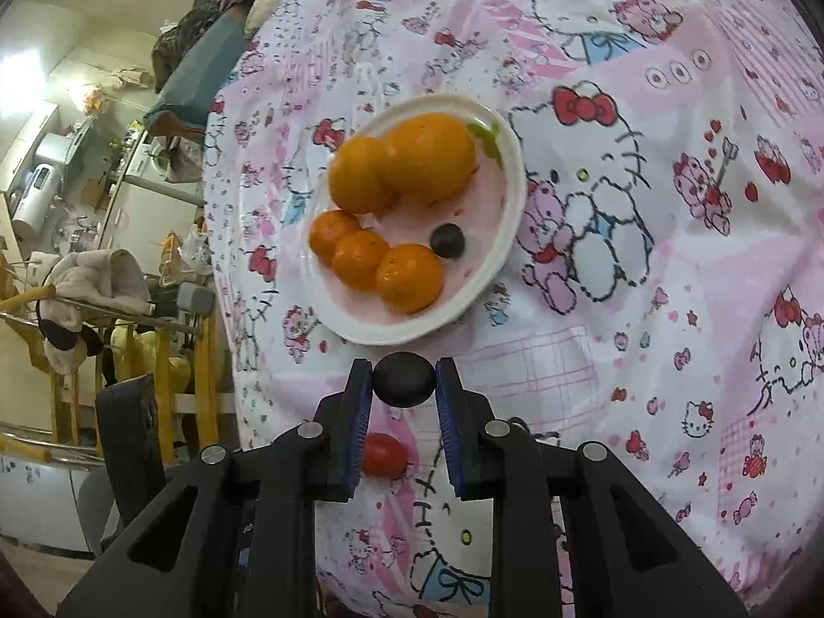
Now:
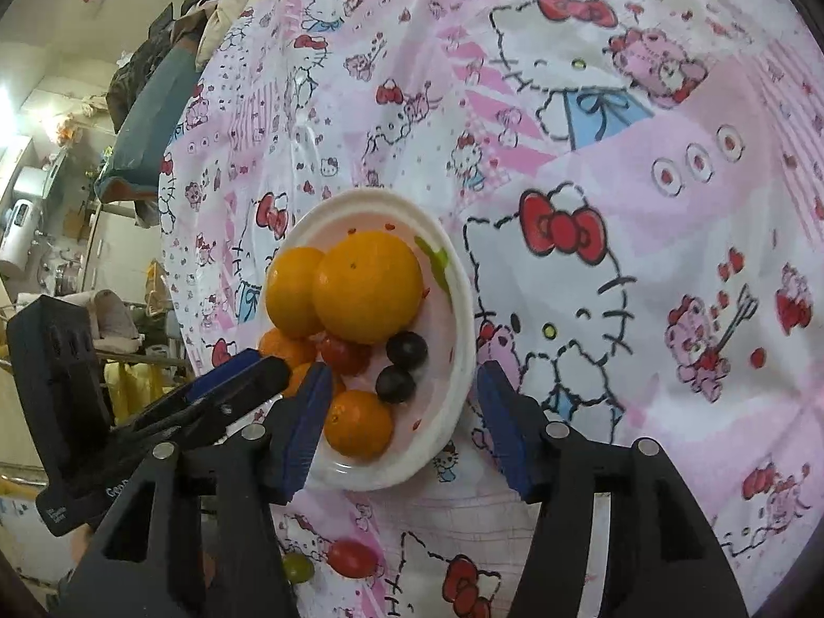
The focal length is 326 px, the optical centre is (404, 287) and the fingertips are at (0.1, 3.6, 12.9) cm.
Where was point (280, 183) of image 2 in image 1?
[337, 111]
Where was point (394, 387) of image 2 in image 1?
[446, 242]
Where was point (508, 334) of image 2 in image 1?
[549, 185]
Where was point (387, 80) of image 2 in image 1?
[442, 29]
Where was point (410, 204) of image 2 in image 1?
[466, 99]
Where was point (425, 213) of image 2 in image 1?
[478, 104]
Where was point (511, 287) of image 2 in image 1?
[549, 152]
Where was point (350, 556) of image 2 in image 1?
[380, 447]
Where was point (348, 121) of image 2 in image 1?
[407, 58]
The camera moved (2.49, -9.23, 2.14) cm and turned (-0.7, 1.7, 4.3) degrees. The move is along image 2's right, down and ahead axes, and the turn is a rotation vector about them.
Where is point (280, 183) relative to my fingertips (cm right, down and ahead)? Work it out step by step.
Same point in image 1: (337, 111)
Lens distortion: too large to triangulate
Depth ≈ 29.5 cm
Right of the camera ≈ -12.3 cm
Down from the camera ≈ -10.3 cm
From the fingertips = (right, down, depth) − fingertips = (-12.3, -10.3, 29.5) − (0.1, 3.6, 12.9) = (-12.4, -13.9, 16.6) cm
Between the fingers? no
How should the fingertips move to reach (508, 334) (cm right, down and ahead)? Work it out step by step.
Same point in image 1: (549, 185)
Lens distortion: too large to triangulate
Depth ≈ 15.3 cm
Right of the camera ≈ 5.1 cm
Down from the camera ≈ 2.3 cm
From the fingertips = (right, down, depth) − fingertips = (5.1, 2.3, 15.3) − (0.1, 3.6, 12.9) = (5.0, -1.3, 2.4) cm
Between the fingers? no
